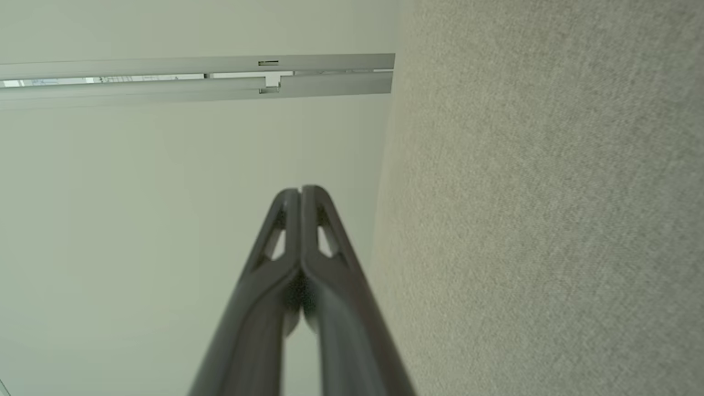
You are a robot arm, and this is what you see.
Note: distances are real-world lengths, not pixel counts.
line length the spot at pixel (370, 4) to the spot at pixel (594, 266) = 610 mm
the spot at pixel (693, 132) distance from viewpoint = 147 mm
range offset the spot at pixel (48, 15) behind the spot at pixel (586, 384) = 391 mm
distance between the spot at pixel (557, 345) and the spot at pixel (48, 15) = 735 mm
